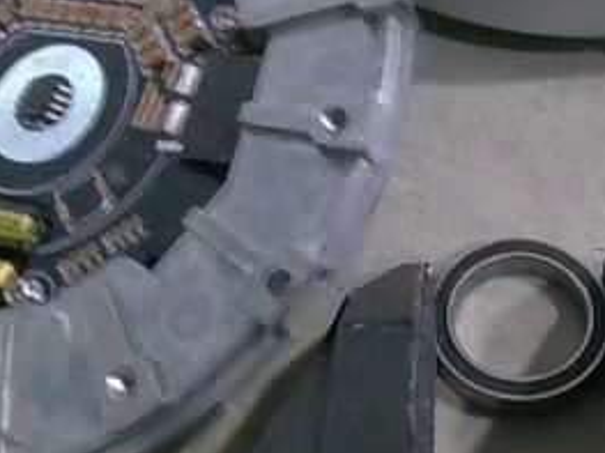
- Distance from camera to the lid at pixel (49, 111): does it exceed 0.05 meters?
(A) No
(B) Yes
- (B)
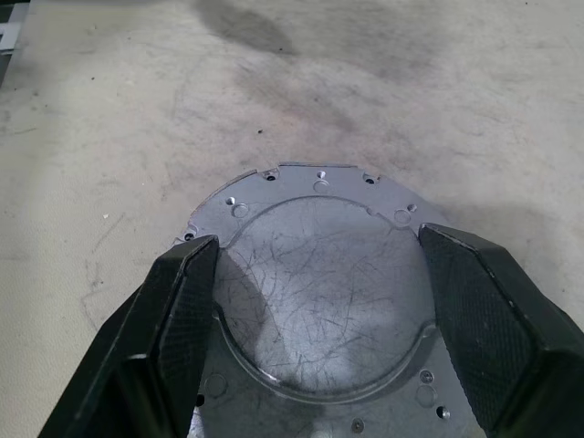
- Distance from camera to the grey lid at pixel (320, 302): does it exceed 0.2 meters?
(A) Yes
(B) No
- (B)
